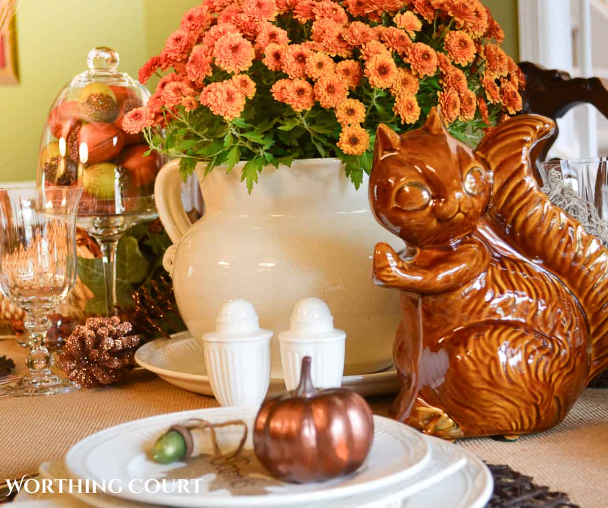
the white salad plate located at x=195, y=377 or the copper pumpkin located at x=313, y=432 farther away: The white salad plate.
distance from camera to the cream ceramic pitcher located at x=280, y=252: 35.7 inches.
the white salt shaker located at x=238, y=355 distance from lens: 32.6 inches.
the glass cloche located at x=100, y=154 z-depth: 44.6 inches.
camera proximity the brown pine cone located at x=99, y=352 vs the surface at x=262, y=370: The surface at x=262, y=370.
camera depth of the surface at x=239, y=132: 36.2 inches.
